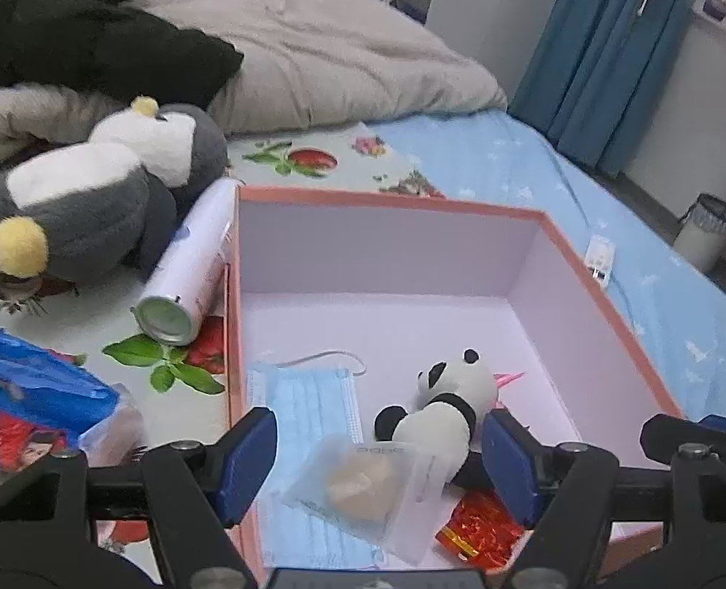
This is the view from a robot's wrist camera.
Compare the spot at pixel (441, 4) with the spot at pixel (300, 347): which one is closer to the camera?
the spot at pixel (300, 347)

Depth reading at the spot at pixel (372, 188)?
70.7 centimeters

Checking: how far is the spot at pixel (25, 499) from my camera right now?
7.6 centimeters

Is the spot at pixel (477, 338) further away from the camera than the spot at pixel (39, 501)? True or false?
true

